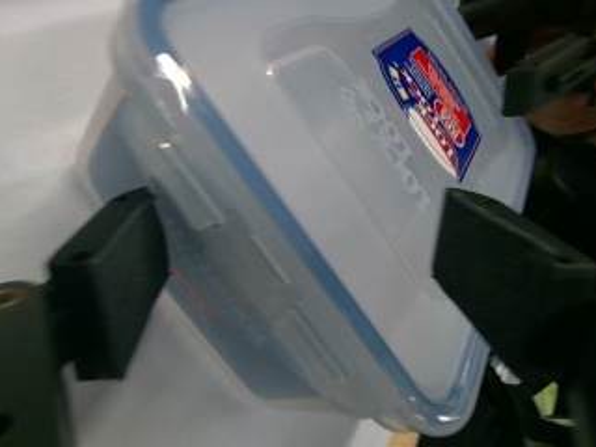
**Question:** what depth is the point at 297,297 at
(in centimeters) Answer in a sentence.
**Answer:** The z-distance from the camera to the point at 297,297 is 8.5 centimeters.

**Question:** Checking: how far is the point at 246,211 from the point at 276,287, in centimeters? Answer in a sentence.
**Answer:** The vector from the point at 246,211 to the point at 276,287 has a length of 1.8 centimeters.

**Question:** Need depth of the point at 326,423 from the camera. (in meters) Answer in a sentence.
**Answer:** The camera is separated from the point at 326,423 by 0.154 meters.

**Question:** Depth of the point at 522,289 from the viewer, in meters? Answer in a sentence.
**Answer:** The distance from the camera to the point at 522,289 is 0.079 meters.

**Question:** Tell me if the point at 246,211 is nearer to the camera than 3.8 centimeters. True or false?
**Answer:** false

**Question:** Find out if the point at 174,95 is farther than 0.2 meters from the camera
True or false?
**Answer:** false

